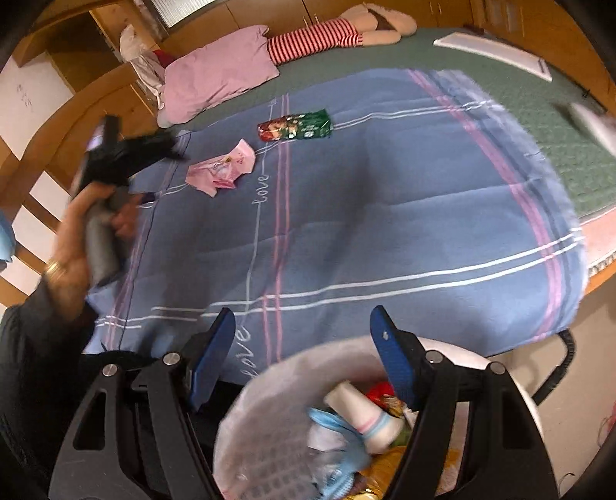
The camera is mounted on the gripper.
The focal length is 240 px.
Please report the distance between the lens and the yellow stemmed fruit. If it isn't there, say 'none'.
none
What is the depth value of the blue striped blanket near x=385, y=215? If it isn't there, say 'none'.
About 25.7 centimeters
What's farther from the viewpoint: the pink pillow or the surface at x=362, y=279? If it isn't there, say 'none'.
The pink pillow
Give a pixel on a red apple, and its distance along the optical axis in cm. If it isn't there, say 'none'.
none
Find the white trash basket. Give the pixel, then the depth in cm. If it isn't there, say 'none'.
x=266, y=446, 18.9 centimeters
